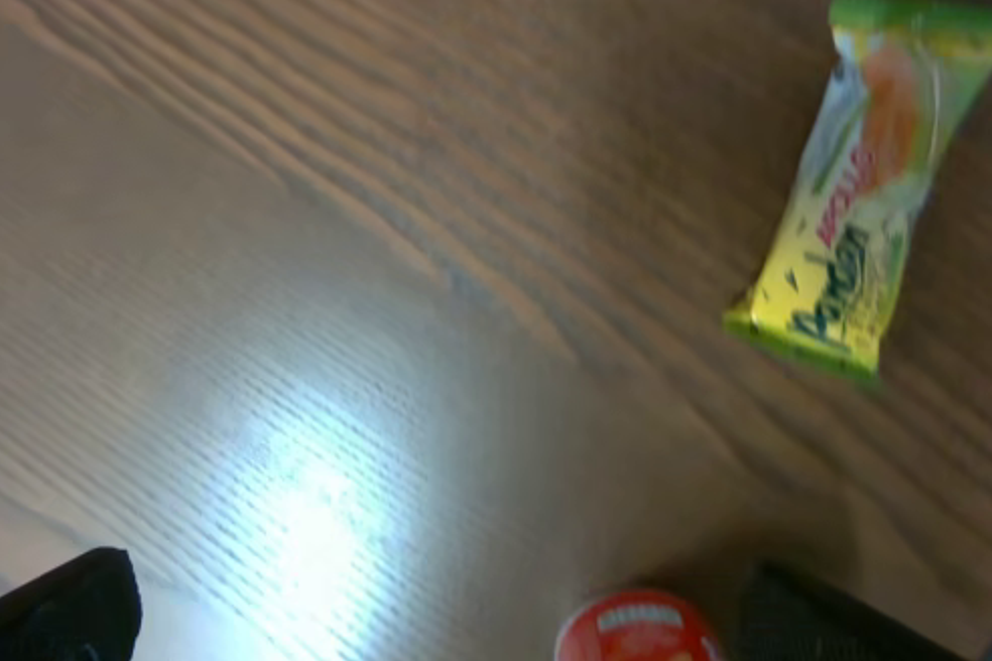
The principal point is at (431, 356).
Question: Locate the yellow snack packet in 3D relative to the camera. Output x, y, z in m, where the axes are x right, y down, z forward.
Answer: (0.156, -0.098, 0.206)

